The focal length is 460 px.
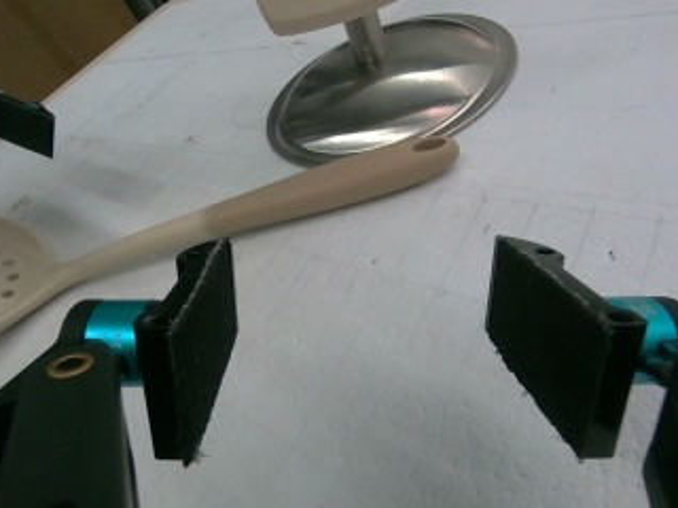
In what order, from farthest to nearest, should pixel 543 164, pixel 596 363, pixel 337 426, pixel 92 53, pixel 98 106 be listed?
1. pixel 92 53
2. pixel 98 106
3. pixel 543 164
4. pixel 337 426
5. pixel 596 363

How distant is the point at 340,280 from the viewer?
0.617ft

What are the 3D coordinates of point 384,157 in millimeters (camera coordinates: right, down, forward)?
(20, -42, 204)

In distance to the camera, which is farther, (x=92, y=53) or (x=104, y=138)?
(x=92, y=53)

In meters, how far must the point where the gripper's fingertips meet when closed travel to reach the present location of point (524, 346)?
0.042

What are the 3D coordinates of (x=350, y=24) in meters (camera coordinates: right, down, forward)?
(0.006, -0.122, 0.243)

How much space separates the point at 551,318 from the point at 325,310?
110mm

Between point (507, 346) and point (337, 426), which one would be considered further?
point (337, 426)

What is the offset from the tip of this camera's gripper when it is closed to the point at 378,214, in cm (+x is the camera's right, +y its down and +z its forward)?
(1.4, -2.4, 9.2)

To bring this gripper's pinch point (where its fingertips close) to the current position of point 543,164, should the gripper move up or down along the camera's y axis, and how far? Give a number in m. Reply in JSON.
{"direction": "up", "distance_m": 0.043}

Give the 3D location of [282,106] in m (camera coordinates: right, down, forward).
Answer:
(-0.036, -0.093, 0.290)

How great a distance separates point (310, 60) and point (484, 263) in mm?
226

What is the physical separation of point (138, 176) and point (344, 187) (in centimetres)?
17.5

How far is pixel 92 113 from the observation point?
42.7 centimetres

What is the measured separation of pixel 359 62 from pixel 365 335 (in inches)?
6.62

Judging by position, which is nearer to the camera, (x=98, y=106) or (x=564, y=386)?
(x=564, y=386)

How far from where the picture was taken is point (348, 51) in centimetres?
28.6

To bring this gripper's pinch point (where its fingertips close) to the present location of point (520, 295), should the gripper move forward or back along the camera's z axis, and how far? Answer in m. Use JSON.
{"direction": "back", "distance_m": 0.024}

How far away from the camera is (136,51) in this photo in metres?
0.500

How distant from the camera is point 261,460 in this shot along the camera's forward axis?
149mm

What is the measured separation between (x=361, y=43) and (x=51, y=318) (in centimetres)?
22.4

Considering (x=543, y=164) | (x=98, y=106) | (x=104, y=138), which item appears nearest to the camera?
(x=543, y=164)

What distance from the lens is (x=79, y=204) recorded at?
31.3cm

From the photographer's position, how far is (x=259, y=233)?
0.224 metres

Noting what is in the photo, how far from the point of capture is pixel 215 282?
89mm

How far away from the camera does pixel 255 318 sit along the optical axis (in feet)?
0.623

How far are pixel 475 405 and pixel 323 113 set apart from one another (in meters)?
0.183
